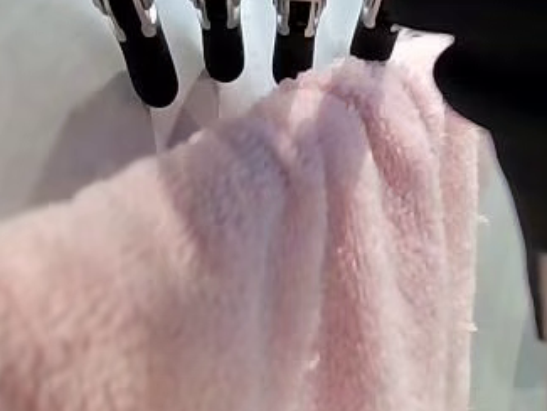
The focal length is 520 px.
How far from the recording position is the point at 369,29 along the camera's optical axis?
0.150 meters

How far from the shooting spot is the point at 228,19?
14.7 cm

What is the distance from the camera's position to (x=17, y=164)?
0.140 meters

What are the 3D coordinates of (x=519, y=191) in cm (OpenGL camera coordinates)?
(3.4, 0.2, -7.3)

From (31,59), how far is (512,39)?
12.5 cm

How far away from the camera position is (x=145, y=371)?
11.5 centimetres

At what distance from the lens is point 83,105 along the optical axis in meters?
0.150

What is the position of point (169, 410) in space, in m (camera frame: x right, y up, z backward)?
(-0.023, -0.044, -0.118)

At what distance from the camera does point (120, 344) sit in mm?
114

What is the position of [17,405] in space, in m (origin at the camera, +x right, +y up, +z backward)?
(-0.047, -0.036, -0.100)

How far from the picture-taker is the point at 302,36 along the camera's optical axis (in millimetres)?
155

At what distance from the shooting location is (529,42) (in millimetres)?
55

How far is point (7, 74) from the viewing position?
5.33 inches

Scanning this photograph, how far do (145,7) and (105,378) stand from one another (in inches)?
3.46
